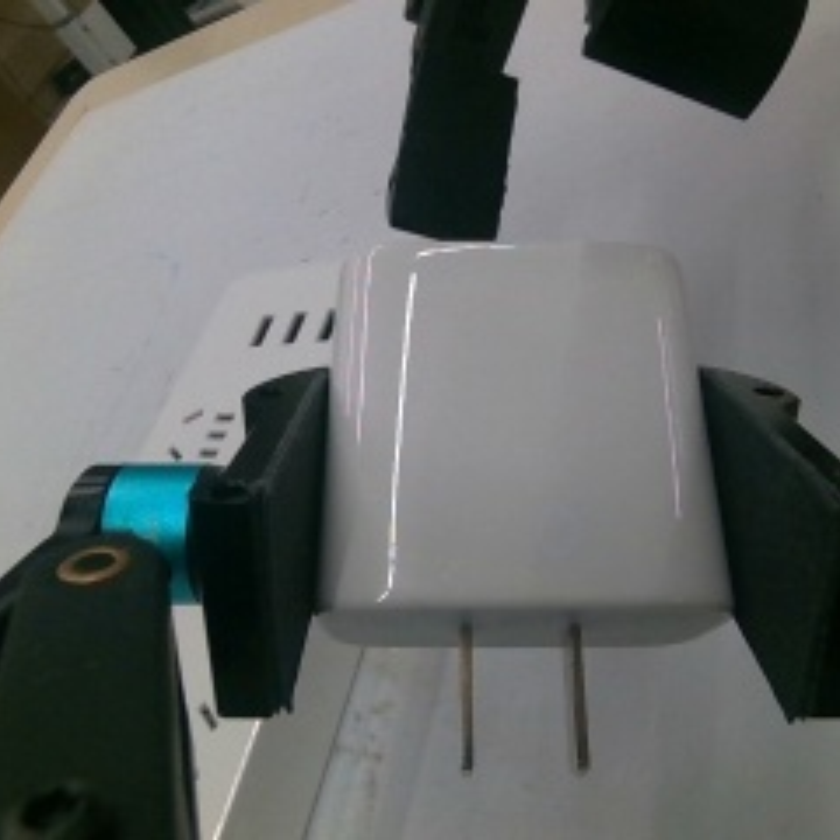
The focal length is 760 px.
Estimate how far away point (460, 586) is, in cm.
7.5
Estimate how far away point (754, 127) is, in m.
0.252
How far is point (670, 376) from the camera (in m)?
0.085
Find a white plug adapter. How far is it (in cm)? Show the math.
Location: (523, 498)
Edge pixels: (330, 446), (705, 446)
Size in pixels = 705 - 330 = 375 px
Real size: about 4.1 cm
Distance = focal length * real size / size in pixels = 760 * 4.1 / 375 = 8.3 cm
